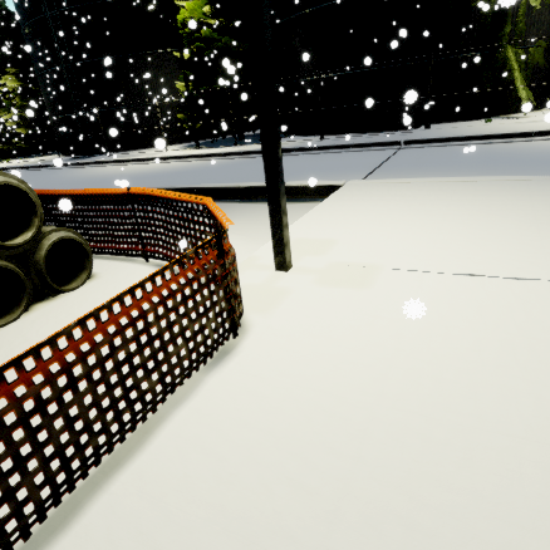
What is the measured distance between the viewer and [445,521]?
2.09m

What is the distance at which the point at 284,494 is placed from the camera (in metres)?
2.32

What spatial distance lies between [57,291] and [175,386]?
354 centimetres

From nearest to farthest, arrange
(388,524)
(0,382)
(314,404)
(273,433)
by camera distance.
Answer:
1. (0,382)
2. (388,524)
3. (273,433)
4. (314,404)

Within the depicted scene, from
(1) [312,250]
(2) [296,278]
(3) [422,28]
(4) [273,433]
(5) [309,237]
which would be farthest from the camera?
(3) [422,28]

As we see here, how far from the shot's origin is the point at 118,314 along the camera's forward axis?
2.64 meters

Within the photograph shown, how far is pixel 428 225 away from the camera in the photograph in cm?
653

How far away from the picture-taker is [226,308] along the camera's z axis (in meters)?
3.74

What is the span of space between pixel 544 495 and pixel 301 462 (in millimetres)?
1323

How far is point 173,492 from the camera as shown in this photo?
7.86 feet

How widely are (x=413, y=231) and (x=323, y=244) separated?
141cm

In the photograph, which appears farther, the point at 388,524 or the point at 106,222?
the point at 106,222

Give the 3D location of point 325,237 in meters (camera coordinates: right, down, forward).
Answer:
(0.79, -0.57, 6.48)

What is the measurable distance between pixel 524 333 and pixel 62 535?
3791 millimetres

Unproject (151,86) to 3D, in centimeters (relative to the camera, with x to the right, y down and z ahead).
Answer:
(-875, -1318, 2845)

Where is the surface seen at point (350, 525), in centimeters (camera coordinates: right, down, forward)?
(40, 134, 211)

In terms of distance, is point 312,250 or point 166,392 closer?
point 166,392

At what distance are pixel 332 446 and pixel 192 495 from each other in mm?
931

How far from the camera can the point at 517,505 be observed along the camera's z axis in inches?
84.3

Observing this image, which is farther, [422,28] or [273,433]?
[422,28]

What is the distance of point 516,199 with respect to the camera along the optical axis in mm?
7321

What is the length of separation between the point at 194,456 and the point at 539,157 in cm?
1280

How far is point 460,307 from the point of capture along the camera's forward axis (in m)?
4.10
